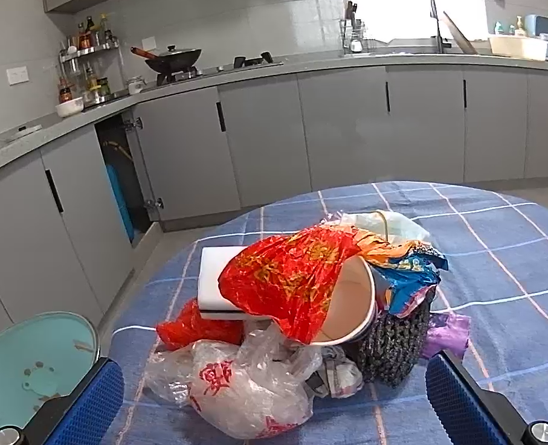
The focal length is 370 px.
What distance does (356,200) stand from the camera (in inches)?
21.63

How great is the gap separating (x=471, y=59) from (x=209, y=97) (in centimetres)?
132.6

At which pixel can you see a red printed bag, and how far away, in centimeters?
(294,273), 20.8 centimeters

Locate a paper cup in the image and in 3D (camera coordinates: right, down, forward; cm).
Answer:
[351, 304], at (4.6, 4.8, 21.5)

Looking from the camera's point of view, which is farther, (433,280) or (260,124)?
(260,124)

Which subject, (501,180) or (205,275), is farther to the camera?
(501,180)

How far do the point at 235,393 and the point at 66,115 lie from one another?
1.794 meters

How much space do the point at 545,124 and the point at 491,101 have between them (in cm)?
42.2

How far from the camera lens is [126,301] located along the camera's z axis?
144.2cm

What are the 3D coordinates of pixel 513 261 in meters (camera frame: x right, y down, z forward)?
(0.269, 0.039, 0.357)

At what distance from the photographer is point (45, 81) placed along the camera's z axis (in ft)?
5.707

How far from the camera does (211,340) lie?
0.243 metres

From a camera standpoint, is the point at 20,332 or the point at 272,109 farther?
the point at 272,109

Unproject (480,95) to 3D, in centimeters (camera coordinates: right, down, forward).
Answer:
(106.9, -68.3, 165.4)

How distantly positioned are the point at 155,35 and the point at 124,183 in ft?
3.225

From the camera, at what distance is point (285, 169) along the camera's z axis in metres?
1.878

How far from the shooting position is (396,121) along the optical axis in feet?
5.723

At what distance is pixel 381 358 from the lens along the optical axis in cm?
22.1

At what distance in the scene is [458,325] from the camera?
0.834 feet

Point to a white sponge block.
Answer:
(210, 278)

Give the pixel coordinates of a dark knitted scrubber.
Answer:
(397, 346)
